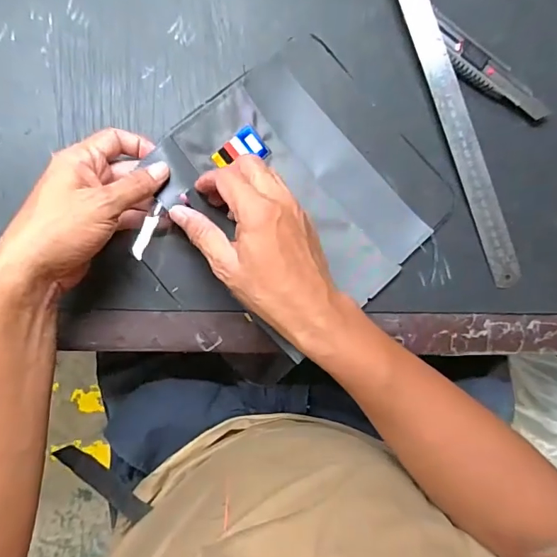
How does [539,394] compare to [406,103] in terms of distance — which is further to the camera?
[539,394]

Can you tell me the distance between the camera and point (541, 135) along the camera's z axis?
1.461ft

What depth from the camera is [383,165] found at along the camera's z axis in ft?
1.390

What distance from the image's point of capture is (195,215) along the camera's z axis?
348 millimetres

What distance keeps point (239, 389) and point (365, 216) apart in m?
0.215

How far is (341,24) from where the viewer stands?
1.407ft

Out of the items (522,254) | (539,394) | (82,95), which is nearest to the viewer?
(82,95)

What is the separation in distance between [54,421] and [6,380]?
2.895ft

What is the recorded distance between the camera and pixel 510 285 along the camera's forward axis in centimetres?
43.7

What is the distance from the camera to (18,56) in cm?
38.7

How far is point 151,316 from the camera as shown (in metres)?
0.394

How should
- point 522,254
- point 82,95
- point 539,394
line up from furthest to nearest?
point 539,394, point 522,254, point 82,95

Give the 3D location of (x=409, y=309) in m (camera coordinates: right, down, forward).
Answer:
(0.122, 0.029, 0.424)

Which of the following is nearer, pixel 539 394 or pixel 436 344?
pixel 436 344

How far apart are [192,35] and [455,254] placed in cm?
31.4

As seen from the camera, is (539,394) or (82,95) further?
(539,394)

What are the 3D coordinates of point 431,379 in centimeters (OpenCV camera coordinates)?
(11.3, 7.4, 33.4)

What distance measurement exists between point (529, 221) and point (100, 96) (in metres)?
0.413

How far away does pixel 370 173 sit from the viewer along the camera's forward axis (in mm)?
422

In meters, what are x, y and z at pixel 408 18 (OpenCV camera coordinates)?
(0.123, -0.246, 0.429)

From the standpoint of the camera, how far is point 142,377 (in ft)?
1.573

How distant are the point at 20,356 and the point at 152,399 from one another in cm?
16.7

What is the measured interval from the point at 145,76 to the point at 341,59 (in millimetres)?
181
